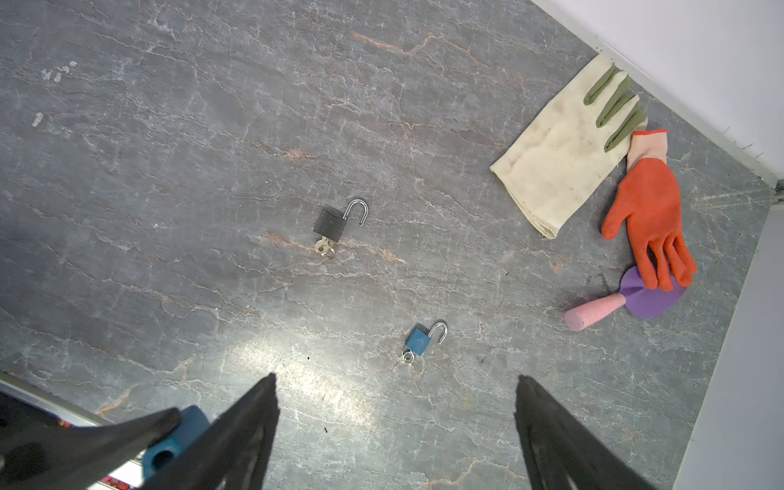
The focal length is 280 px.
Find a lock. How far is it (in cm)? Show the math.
Location: (330, 223)
Opposite edges: (314, 247), (359, 199)
Apparent size = √((359 − 314)² + (247 − 199)²) = 66 px
Physical size ≈ 7.8 cm
Distance from the camera = focal length × physical size / apparent size = 280 × 7.8 / 66 = 33.1 cm
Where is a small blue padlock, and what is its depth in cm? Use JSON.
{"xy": [417, 342], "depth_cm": 34.3}
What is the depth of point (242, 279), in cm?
32.6
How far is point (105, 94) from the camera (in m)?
0.31
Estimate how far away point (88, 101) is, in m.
0.31
